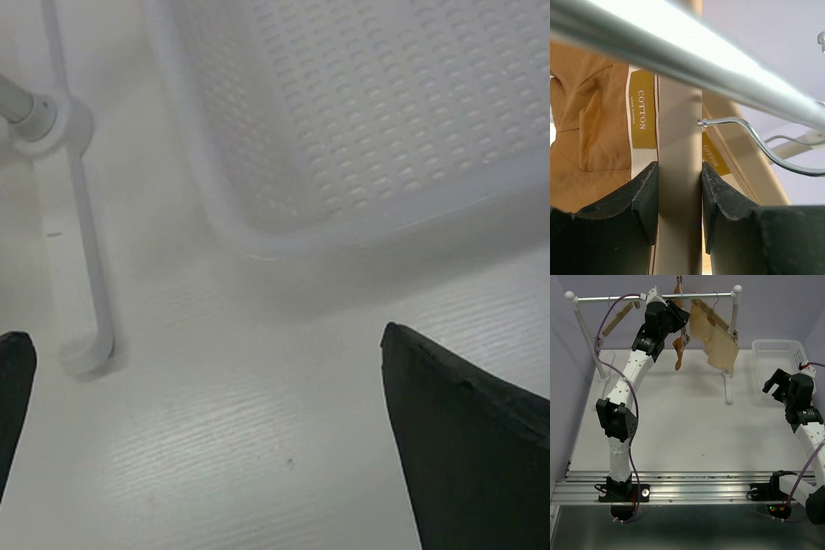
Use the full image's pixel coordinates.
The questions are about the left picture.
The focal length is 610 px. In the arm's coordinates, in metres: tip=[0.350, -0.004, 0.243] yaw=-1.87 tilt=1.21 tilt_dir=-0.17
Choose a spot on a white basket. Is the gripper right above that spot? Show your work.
White basket: pixel (238, 222)
Where the gripper would land: (345, 410)
Gap right in the picture ≈ -0.027 m
Gap up in the picture ≈ 0.077 m
Picture right, in the arm's axes = (cos(yaw), sin(yaw)) = (cos(-1.87), sin(-1.87)) = (-0.295, -0.956)
Picture up, in the arm's axes = (-sin(yaw), cos(yaw)) = (0.956, -0.295)
Move = gap right × picture right + gap up × picture up = -0.027 × (-0.295, -0.956) + 0.077 × (0.956, -0.295) = (0.082, 0.003) m
Goal = tip + move = (0.350, -0.004) + (0.082, 0.003) = (0.432, -0.001) m
Distance to move = √(0.082² + 0.003²) = 0.082 m
Lined up (within 0.02 m)? 0.082 ≥ 0.02, so no
